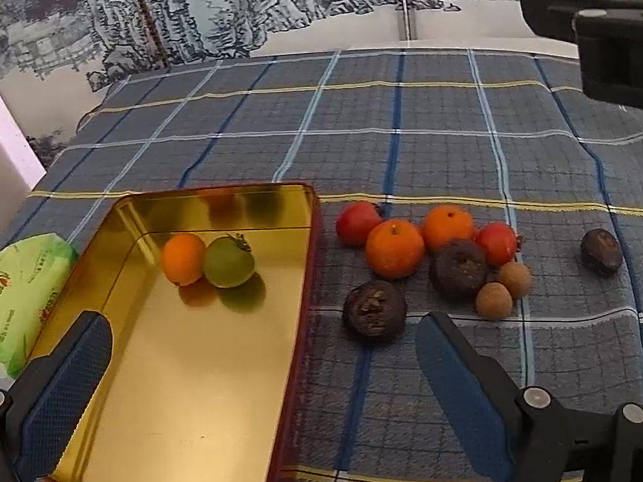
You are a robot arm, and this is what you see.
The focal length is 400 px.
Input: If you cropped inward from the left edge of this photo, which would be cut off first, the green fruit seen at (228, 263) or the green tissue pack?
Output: the green tissue pack
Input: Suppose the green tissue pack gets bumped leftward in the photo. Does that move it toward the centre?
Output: no
